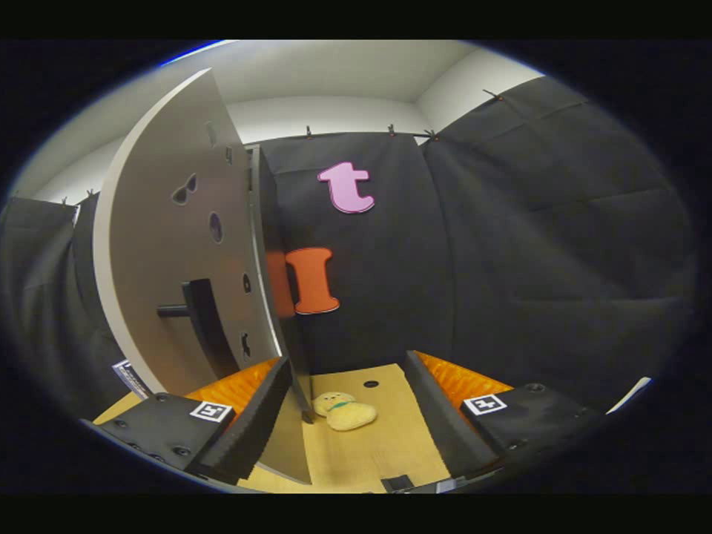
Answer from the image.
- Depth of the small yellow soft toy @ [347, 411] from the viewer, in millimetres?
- 584 mm
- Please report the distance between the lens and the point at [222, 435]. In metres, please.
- 0.055 m
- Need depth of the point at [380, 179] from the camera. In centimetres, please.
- 92.9 cm
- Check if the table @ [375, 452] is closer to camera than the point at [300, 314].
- yes
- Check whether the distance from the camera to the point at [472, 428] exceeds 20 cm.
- no
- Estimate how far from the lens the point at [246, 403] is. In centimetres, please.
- 8.3 cm
